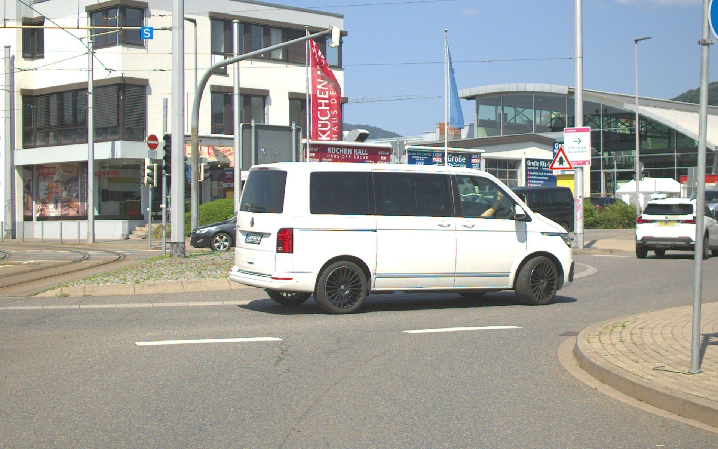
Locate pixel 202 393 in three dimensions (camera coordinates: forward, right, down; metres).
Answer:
(10.21, -1.23, 1.37)

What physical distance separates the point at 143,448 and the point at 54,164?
53887mm

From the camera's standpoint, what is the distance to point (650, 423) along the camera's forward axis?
344 inches

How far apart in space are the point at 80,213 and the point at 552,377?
51.9 m

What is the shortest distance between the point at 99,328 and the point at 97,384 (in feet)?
14.9

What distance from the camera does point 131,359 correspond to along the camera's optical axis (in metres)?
12.1

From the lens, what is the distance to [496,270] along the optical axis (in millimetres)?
17239

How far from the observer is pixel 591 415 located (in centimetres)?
907

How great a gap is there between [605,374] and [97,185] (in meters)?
51.3

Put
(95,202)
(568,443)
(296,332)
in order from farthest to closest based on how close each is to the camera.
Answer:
1. (95,202)
2. (296,332)
3. (568,443)

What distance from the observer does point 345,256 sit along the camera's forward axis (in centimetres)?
1631

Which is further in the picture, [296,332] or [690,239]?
[690,239]

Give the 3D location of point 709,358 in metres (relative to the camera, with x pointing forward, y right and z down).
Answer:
(11.11, 3.06, 1.19)

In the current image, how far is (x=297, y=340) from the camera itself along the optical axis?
13719 mm

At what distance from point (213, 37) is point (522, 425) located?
175ft

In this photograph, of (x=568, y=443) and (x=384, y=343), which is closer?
(x=568, y=443)

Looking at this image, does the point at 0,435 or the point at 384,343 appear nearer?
the point at 0,435

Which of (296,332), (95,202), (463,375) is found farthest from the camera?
(95,202)

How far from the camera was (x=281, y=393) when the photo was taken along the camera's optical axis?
10101mm

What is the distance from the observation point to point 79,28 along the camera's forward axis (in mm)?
60453

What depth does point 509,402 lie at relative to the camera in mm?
9651

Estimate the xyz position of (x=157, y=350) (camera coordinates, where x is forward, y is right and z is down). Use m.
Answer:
(12.89, -2.00, 1.30)

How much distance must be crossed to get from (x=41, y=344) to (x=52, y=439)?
5352 mm
